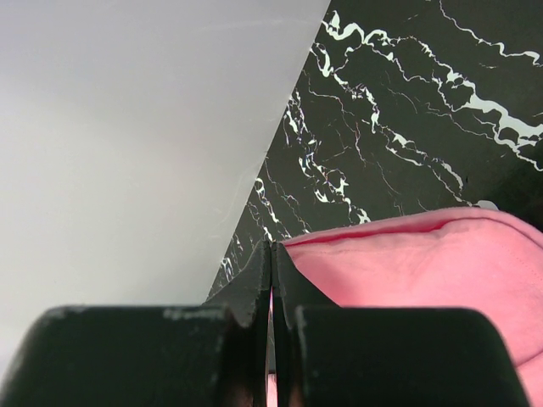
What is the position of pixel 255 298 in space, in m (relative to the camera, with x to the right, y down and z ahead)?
(-0.005, 0.023, 0.085)

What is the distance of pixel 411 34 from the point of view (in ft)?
0.946

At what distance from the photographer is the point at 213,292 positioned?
2.439 ft

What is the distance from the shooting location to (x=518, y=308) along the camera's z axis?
227 mm

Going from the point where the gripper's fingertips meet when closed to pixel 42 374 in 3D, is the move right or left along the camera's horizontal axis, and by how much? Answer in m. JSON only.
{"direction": "left", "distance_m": 0.020}

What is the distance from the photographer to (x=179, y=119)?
404 millimetres

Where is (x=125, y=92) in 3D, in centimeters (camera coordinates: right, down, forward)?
(-15.9, -12.2, 35.1)

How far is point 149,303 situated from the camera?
69.1 centimetres

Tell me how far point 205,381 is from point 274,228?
0.474 metres

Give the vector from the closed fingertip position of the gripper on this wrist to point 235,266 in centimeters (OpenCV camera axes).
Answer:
(-7.3, 9.4, 48.5)

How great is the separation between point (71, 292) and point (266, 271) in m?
0.576

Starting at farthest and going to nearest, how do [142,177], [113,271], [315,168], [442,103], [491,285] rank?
[113,271] > [142,177] > [315,168] > [442,103] > [491,285]

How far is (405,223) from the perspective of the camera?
26.6 centimetres

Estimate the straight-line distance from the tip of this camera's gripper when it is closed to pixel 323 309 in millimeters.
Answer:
115

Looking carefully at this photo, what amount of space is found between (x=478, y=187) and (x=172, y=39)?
0.312 m

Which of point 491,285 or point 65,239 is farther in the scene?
point 65,239

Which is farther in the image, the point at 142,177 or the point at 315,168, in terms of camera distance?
the point at 142,177

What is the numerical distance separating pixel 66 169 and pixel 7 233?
0.125 metres

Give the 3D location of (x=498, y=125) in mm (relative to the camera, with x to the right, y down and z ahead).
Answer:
(160, -58, 234)

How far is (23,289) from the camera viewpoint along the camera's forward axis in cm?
49.9

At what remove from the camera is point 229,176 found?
1.690ft

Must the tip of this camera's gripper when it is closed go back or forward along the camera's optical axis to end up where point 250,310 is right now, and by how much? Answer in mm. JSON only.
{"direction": "back", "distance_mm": 73}

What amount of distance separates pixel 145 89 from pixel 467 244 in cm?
34.1

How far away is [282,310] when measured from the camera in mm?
76

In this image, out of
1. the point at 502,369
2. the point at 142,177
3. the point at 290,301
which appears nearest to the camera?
the point at 502,369

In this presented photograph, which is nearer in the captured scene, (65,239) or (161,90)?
(161,90)
